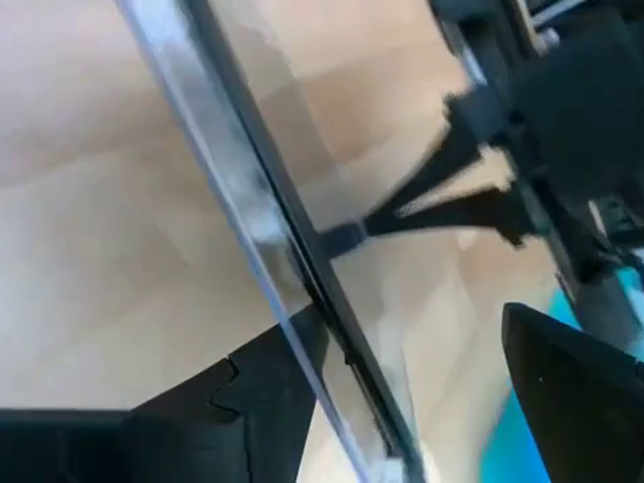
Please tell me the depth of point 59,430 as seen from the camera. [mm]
Approximately 38 mm
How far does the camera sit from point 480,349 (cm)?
Approximately 28.9 cm
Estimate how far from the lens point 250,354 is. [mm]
Approximately 77 mm
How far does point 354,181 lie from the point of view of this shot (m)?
Approximately 0.231 m
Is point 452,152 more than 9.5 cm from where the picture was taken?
Yes
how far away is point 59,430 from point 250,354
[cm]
Approximately 4.1 cm
